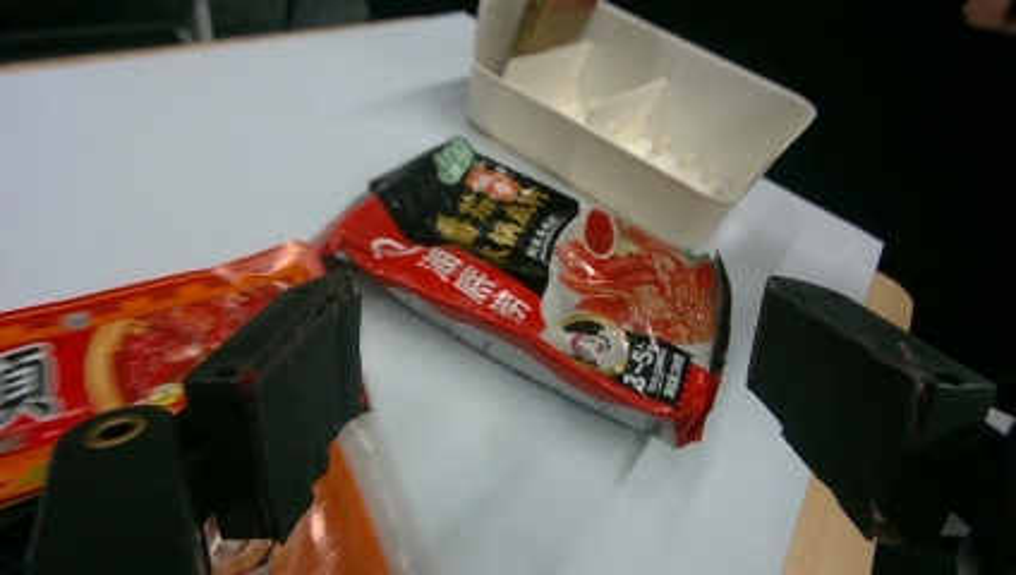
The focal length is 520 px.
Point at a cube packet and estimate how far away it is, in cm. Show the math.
Pixel: (590, 305)
Edge pixels: (364, 198), (723, 363)
Apparent size = √((723 − 364)² + (363 − 198)²) = 395 px
True size ≈ 19.6 cm
Depth = focal length × true size ÷ apparent size = 520 × 19.6 ÷ 395 = 25.8 cm
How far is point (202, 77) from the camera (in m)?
0.371
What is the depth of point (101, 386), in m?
0.188
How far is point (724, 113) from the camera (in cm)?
41.6
